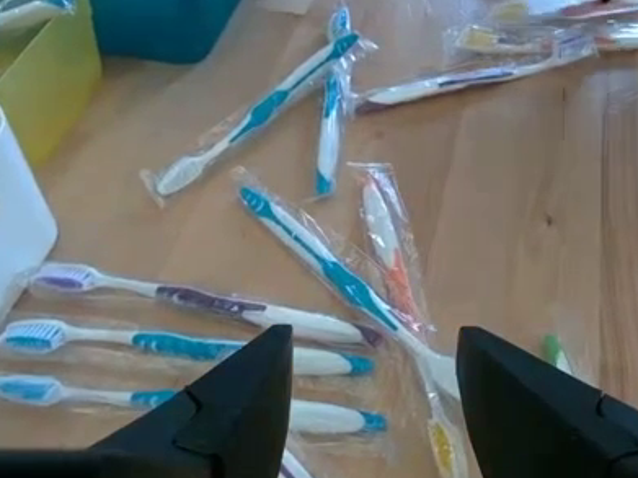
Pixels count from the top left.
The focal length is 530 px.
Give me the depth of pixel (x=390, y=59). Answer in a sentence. The picture puts pixel (x=390, y=59) at a depth of 0.402 m.
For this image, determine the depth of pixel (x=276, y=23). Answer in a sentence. Pixel (x=276, y=23) has a depth from the camera of 0.430 m.
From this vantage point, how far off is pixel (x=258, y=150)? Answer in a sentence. Measured from the camera, pixel (x=258, y=150) is 0.345 m away.
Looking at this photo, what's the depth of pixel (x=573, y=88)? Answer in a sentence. The camera sees pixel (x=573, y=88) at a depth of 0.381 m.
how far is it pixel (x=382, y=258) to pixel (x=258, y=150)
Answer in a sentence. The actual distance between pixel (x=382, y=258) and pixel (x=258, y=150) is close to 0.115 m.
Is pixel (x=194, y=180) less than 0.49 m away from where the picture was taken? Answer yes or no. yes
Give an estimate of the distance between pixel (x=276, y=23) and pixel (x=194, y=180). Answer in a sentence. The distance separating pixel (x=276, y=23) and pixel (x=194, y=180) is roughly 0.175 m.
